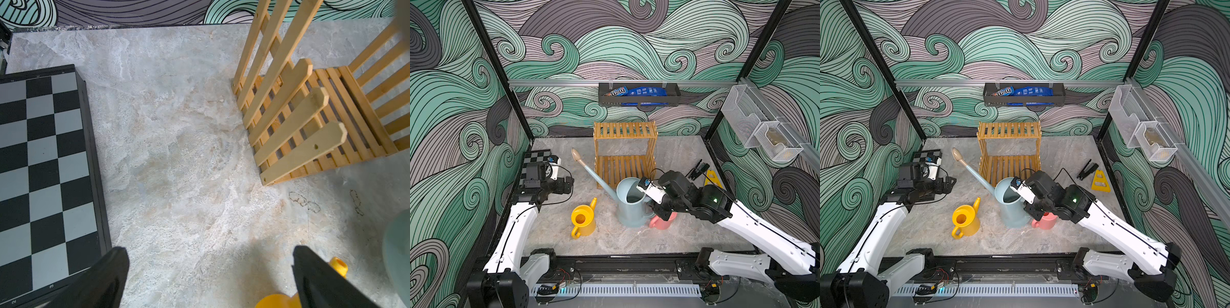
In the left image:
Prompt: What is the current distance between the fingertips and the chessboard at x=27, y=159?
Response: 0.289 metres.

